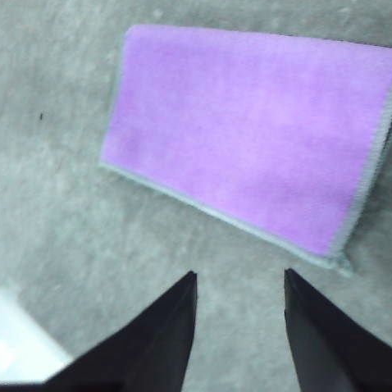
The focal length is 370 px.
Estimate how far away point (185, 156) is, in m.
0.272
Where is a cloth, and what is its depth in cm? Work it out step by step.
Location: (256, 130)
Edges: (214, 216), (280, 35)
Size in the image = sqrt((280 - 214)^2 + (216 - 35)^2) = 193 px
Physical size ≈ 12.5 cm
Distance = focal length * physical size / size in the image = 370 * 12.5 / 193 = 24.0 cm
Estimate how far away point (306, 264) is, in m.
0.218
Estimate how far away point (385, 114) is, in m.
0.188
